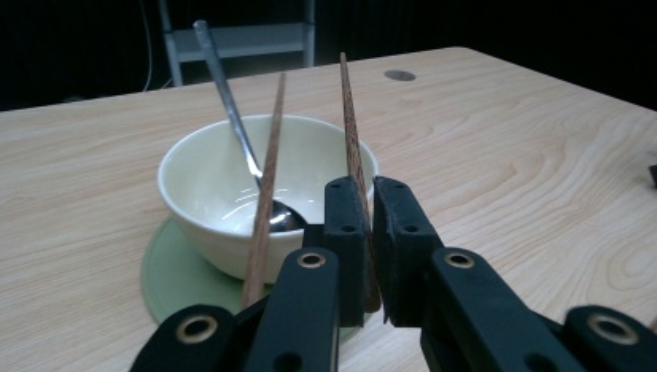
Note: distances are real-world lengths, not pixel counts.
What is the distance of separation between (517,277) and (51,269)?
30.0 centimetres

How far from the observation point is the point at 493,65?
621 mm

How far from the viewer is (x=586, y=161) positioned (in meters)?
0.365

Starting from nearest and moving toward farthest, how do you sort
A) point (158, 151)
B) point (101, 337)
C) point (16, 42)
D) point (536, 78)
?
point (101, 337)
point (158, 151)
point (536, 78)
point (16, 42)

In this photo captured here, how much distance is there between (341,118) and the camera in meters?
0.405

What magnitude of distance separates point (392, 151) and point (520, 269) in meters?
0.162

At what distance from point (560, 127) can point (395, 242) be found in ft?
1.488

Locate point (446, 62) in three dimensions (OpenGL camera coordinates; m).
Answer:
(0.211, 0.221, -0.618)

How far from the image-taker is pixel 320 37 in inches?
80.45

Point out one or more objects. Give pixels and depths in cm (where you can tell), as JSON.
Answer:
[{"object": "metal spoon", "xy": [228, 97], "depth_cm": 23.5}, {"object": "wooden chopstick", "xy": [352, 147]}]

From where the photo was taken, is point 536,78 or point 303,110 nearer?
point 303,110

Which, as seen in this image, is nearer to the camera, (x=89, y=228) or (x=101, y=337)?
(x=101, y=337)

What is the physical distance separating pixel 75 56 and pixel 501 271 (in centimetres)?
184.0

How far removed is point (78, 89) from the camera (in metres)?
1.544

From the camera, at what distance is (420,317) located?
3.20 inches

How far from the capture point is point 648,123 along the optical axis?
46.1 centimetres

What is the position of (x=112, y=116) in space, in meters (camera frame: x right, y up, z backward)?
(-0.233, 0.075, -0.371)

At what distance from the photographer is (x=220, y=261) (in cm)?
17.6
